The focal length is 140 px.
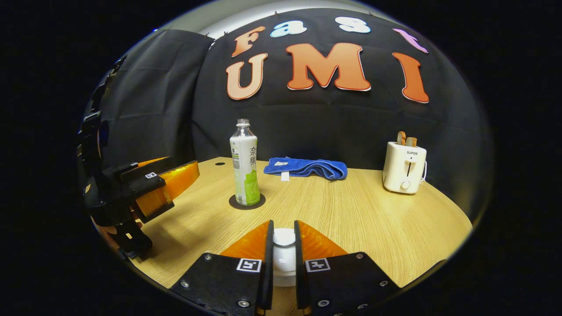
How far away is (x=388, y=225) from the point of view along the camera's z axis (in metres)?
0.187

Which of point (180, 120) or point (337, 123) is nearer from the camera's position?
point (337, 123)

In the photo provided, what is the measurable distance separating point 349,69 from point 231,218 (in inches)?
28.21

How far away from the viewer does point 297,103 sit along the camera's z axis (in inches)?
22.46

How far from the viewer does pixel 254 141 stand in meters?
0.278

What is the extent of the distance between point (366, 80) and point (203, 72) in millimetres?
1145

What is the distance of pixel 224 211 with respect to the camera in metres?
0.271

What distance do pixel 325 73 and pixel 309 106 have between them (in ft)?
0.636

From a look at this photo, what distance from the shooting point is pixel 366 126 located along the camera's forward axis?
47.5 centimetres

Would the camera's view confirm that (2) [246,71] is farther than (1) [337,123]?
Yes

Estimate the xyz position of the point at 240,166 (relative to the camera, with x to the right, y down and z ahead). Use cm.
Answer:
(-8.5, 0.9, 27.6)

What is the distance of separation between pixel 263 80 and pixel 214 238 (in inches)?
29.17

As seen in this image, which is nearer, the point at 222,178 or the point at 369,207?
the point at 369,207

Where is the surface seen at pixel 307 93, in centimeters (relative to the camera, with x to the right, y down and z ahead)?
(10.8, -34.1, 53.9)

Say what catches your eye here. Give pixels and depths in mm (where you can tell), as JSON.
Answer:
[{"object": "white teacup lid", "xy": [284, 237]}, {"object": "folded blue towel", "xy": [307, 167], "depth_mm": 512}, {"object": "white toaster", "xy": [403, 169]}, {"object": "dark round coaster", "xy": [262, 200], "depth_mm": 330}, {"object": "wooden table", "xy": [373, 219], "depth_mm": 219}, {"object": "water bottle", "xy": [244, 163]}]

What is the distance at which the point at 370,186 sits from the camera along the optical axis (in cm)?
38.0

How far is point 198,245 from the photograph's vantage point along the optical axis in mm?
158

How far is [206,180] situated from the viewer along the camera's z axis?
453mm
